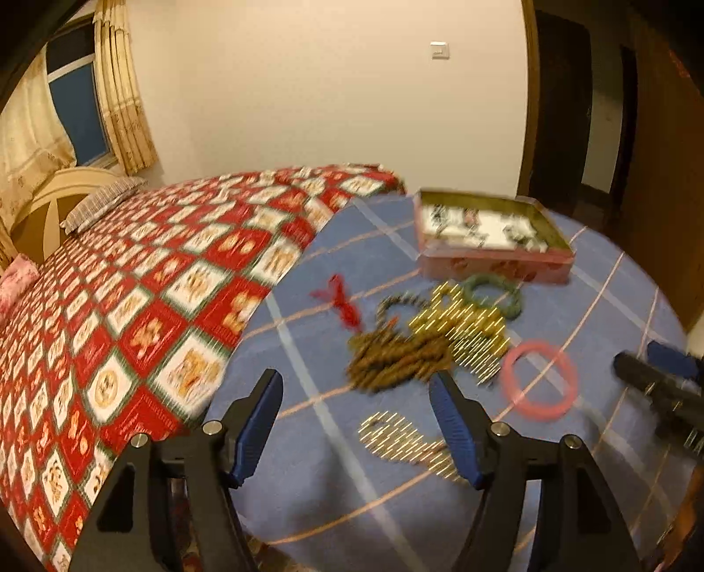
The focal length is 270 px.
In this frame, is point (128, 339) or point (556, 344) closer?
point (556, 344)

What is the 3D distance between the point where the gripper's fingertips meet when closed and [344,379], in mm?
86

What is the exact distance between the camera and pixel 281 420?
18.3cm

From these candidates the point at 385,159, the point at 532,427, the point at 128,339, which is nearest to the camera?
the point at 532,427

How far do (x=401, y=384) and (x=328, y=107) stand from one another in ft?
5.26

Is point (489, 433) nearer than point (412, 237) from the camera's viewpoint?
Yes

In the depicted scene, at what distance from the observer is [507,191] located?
4.050 feet

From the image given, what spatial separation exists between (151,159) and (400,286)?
219.5 centimetres

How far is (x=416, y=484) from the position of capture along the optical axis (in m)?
0.14

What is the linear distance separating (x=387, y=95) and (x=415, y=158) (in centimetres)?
39.2

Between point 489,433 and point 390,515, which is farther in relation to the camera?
point 390,515

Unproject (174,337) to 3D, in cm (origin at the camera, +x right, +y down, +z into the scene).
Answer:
(-21.1, 4.0, 26.5)

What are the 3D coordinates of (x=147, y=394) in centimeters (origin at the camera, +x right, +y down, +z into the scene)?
(-21.9, 9.7, 21.2)

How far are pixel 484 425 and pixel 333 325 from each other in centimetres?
19.2

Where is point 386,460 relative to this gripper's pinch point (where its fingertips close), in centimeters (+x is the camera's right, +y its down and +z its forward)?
(2.2, 7.1, 2.9)

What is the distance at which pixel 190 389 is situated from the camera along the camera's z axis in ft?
0.75

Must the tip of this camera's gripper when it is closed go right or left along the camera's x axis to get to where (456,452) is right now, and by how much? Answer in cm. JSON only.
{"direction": "right", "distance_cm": 3.5}

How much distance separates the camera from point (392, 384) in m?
0.21

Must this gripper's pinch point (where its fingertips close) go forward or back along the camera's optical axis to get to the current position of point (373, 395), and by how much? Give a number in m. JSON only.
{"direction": "forward", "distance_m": 0.071}

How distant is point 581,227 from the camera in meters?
0.35

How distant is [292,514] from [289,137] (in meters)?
1.84

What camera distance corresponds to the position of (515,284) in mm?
277

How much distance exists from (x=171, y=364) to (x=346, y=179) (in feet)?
1.66

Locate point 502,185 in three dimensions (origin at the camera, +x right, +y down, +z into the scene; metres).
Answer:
(0.810, -0.643, 1.226)

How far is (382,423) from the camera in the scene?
18.3 centimetres

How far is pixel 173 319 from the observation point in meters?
0.28

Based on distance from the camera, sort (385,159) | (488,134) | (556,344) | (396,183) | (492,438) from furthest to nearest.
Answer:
(385,159)
(488,134)
(396,183)
(556,344)
(492,438)
